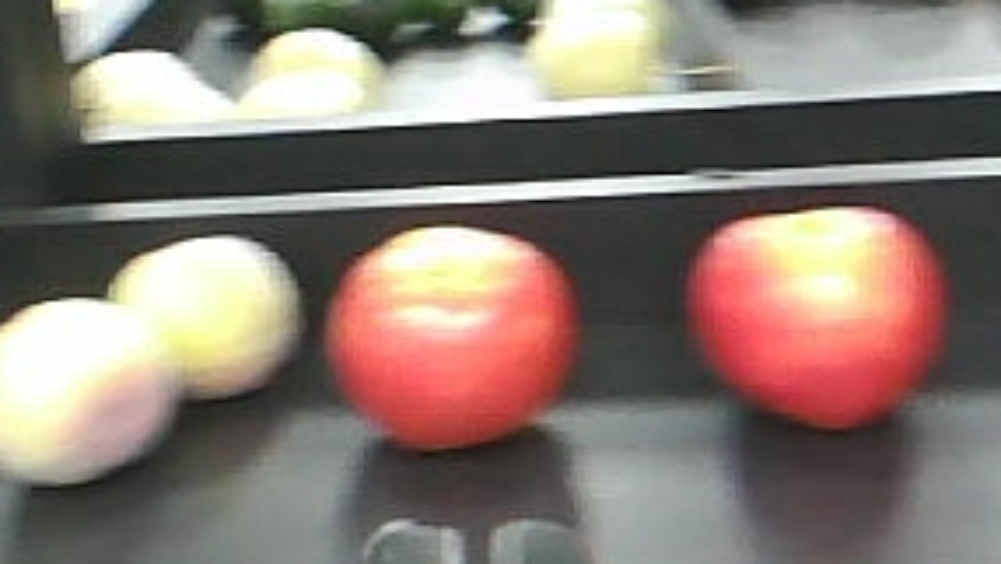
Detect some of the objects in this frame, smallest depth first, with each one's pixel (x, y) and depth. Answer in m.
- red apple: [831, 320]; 0.690 m
- red apple: [442, 338]; 0.698 m
- yellow fruit: [225, 306]; 0.781 m

